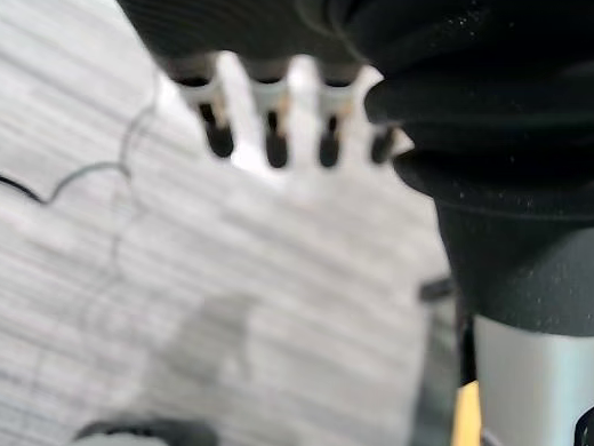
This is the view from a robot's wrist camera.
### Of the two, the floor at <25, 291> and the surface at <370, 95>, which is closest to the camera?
surface at <370, 95>

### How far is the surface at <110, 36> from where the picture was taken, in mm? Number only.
708

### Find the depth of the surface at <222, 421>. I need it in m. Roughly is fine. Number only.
0.54

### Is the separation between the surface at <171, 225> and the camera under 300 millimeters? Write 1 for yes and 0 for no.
0

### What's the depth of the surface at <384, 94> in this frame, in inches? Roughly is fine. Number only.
3

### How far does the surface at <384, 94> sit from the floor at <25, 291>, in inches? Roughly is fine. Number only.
24

